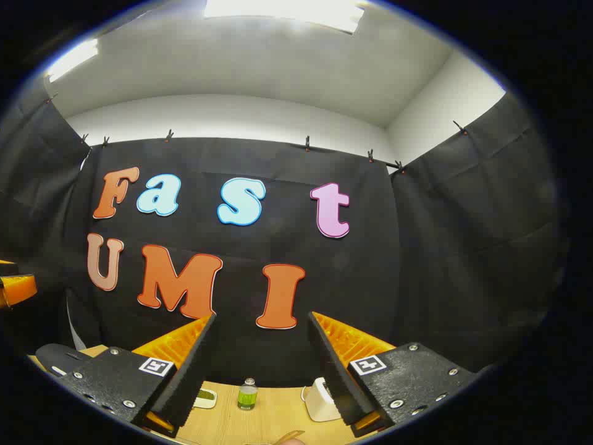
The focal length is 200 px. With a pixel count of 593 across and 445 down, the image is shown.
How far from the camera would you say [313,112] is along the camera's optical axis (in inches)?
107.30

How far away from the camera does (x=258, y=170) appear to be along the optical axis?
96.9 cm

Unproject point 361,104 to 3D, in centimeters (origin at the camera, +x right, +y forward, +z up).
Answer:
(117.8, 262.7, 218.0)

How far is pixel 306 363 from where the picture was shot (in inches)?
25.48

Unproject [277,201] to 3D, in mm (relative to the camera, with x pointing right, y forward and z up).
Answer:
(-88, 908, 111)

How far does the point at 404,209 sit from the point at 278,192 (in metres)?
0.80

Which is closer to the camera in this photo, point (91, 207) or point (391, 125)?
point (91, 207)

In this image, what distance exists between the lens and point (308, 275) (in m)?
0.80

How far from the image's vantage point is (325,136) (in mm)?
2585

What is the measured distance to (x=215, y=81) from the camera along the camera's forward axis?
2.01 metres

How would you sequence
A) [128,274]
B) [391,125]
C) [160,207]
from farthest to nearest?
[391,125] → [160,207] → [128,274]

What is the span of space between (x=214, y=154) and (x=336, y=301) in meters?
1.01

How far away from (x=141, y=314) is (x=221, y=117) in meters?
2.58

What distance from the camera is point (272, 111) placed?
2425mm

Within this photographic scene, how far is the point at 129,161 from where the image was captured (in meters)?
0.74

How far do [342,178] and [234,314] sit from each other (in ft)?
3.11

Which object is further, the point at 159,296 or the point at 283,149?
the point at 283,149

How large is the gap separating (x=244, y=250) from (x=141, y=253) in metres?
0.45

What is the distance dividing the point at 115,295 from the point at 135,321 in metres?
0.16

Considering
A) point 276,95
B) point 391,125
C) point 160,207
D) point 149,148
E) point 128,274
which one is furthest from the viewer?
point 391,125

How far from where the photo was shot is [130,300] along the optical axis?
55.1 centimetres

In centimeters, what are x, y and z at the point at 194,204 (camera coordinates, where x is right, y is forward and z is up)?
(-44.0, 78.4, 9.4)

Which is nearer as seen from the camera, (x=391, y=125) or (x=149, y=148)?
(x=149, y=148)
